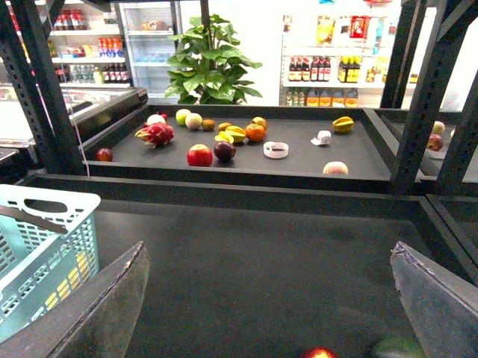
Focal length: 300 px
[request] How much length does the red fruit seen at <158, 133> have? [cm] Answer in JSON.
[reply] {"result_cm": 13}
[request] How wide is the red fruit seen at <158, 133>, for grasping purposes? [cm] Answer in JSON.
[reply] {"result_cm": 9}
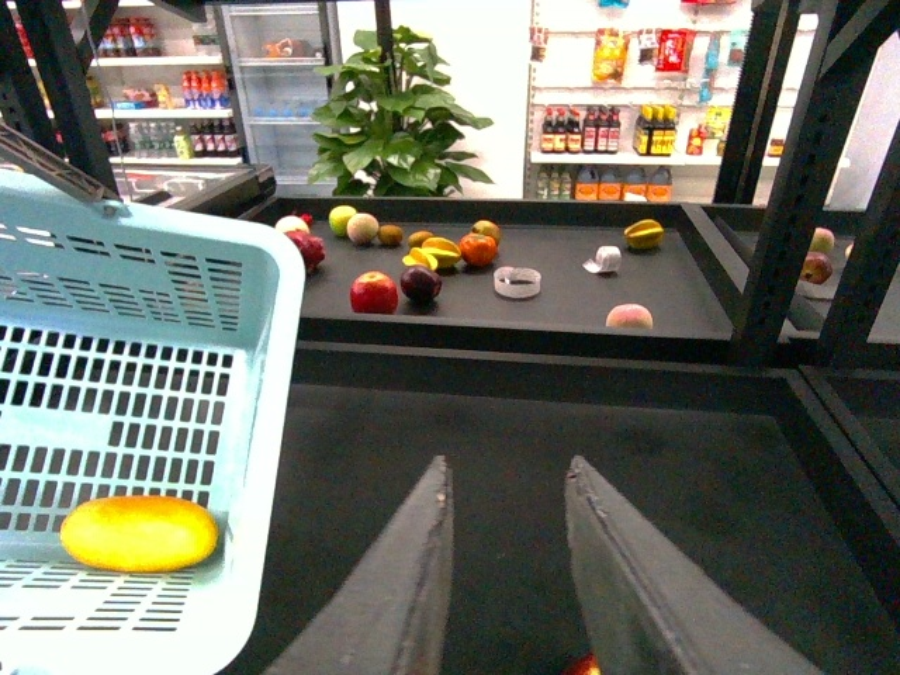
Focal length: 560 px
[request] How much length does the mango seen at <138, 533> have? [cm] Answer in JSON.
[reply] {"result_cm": 12}
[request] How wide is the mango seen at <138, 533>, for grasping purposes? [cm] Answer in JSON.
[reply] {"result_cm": 6}
